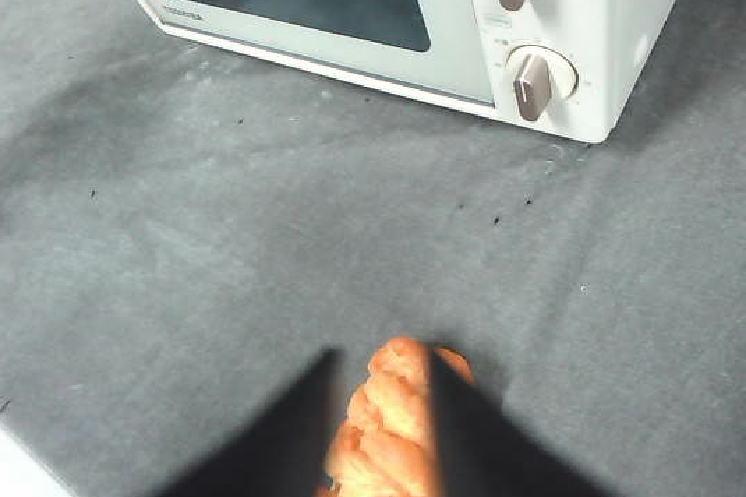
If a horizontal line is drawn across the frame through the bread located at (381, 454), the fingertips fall above it.
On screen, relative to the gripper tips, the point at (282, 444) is lower.
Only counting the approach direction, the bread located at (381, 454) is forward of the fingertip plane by 123 millimeters.
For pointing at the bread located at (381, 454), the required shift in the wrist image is down.
